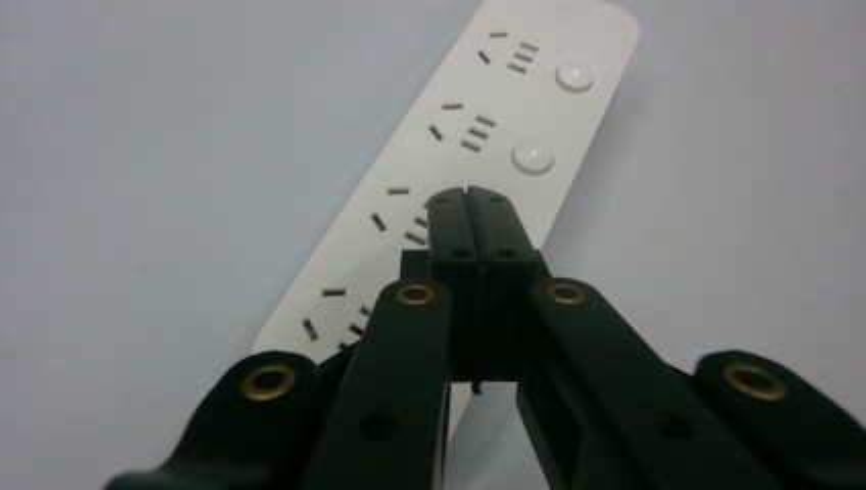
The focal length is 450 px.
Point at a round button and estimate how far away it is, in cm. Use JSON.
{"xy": [534, 154], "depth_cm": 16.6}
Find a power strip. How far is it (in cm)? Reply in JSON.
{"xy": [497, 127], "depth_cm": 17.4}
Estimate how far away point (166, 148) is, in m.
0.212
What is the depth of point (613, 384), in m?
0.054
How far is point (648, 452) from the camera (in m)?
0.045
